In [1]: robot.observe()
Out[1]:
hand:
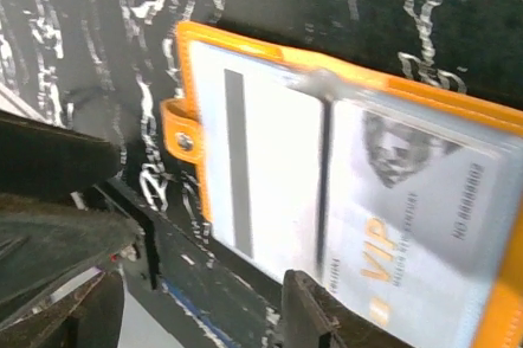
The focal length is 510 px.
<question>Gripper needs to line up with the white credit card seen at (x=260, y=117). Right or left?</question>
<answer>right</answer>
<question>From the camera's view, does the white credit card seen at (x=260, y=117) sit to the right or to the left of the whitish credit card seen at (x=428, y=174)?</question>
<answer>left</answer>
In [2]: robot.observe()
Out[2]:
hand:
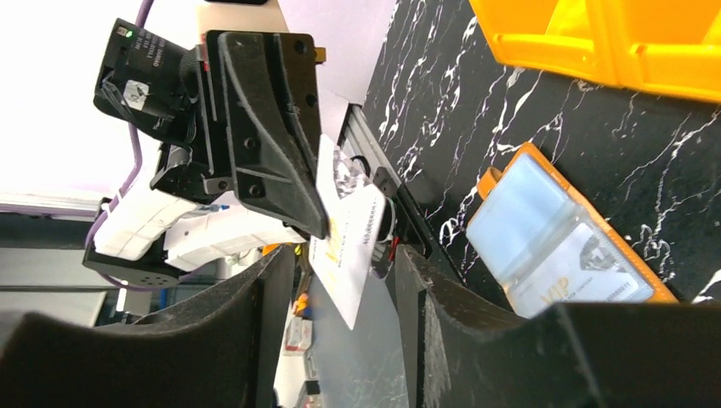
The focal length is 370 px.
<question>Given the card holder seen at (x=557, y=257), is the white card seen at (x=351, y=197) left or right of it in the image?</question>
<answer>left</answer>
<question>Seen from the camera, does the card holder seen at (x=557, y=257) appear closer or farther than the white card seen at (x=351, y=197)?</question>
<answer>farther</answer>
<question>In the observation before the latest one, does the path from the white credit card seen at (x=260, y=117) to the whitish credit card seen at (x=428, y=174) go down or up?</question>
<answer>down</answer>
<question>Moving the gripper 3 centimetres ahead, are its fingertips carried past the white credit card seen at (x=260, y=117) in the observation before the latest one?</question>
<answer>nope</answer>
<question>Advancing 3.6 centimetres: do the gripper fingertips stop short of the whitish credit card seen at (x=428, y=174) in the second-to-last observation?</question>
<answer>nope</answer>
